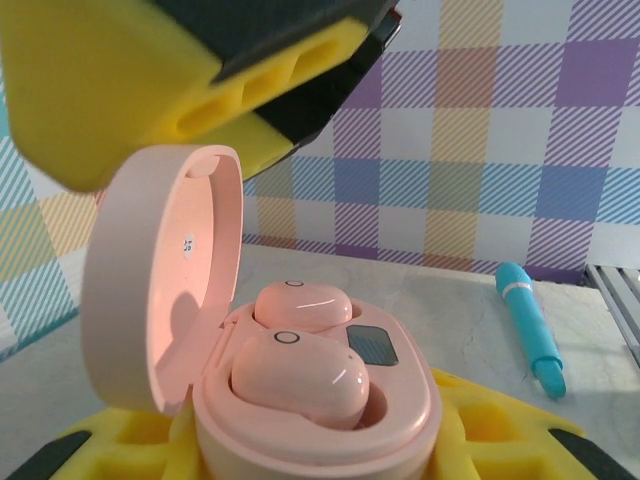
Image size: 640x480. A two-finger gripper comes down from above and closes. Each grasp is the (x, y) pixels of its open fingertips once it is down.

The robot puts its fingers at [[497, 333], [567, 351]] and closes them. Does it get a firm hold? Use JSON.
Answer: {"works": true}

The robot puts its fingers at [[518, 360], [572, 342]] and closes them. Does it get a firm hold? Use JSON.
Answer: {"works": false, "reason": "off_balance"}

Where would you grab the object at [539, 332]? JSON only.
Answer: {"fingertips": [[499, 335], [548, 318]]}

